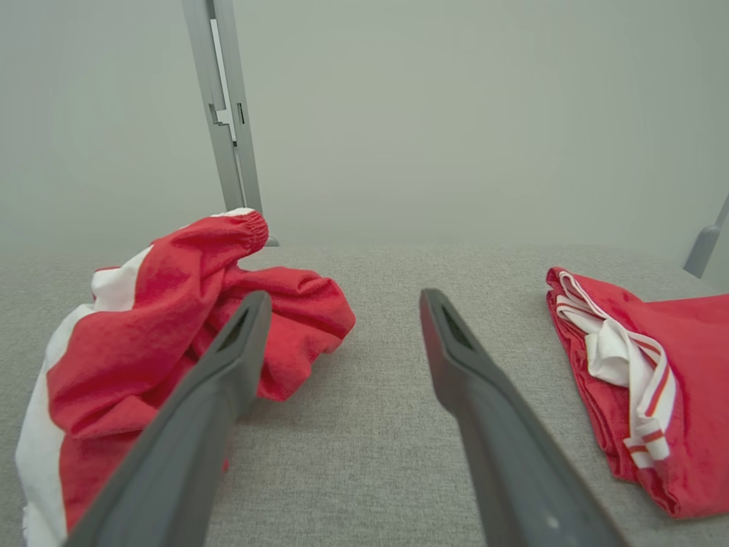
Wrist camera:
i need the depth for point column 363, row 302
Round it. Tell me briefly. Answer: Roughly 13 inches from the viewpoint.
i need the depth for point column 582, row 377
Round it. Tell me briefly. Answer: Roughly 10 inches from the viewpoint.
i need the depth for point column 217, row 310
Round it. Tell me briefly. Answer: Roughly 8 inches from the viewpoint.
i need the depth for point column 228, row 56
Round it. Tell me briefly. Answer: Roughly 25 inches from the viewpoint.
